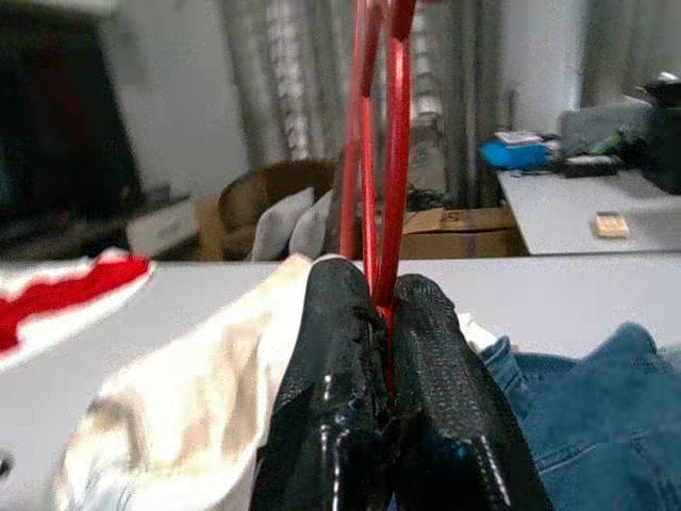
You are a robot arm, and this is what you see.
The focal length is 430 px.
What's the depth of point (637, 192) in this frame?
Roughly 1.00 m.

Point (518, 359) vs point (603, 492): is the first one nearer the camera? (Y/N)
N.

What's the range from the camera to point (665, 348)?
Roughly 0.40 m.

How far from the camera would you say point (609, 395) is?
Roughly 0.34 m.

Distance of point (428, 392) from the lens?
Roughly 0.06 m.

